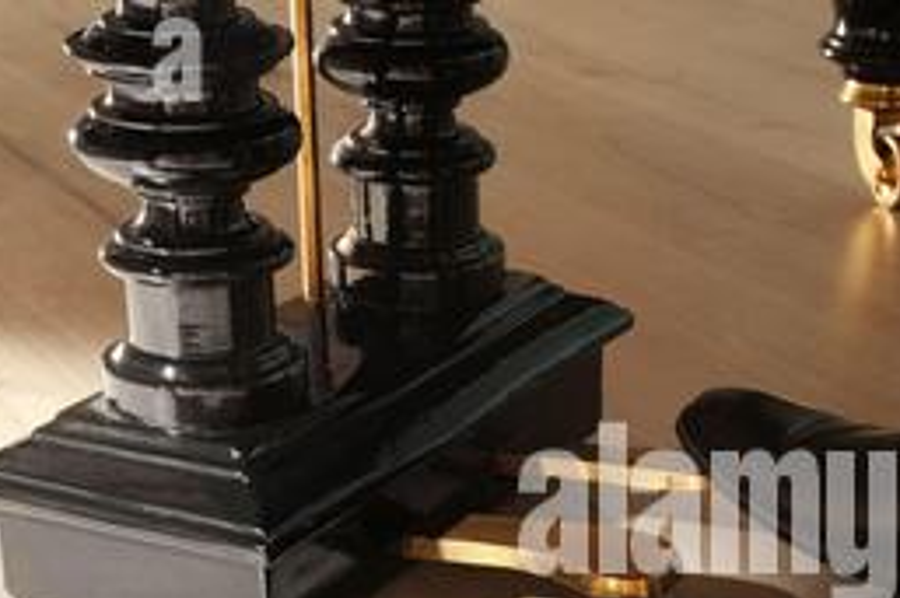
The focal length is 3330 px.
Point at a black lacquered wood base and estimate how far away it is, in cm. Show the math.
Pixel: (288, 487)
Endpoints: (8, 585), (625, 326)
Size in the image = √((625 - 8)² + (585 - 326)²) = 669 px
Actual size ≈ 25.3 cm
Depth = focal length · actual size / size in the image = 3330 · 25.3 / 669 = 125.9 cm
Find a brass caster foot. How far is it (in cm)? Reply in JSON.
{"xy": [891, 141], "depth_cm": 182.0}
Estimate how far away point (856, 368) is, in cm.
158.7
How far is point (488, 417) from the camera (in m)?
1.36
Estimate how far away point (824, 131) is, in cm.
203.0
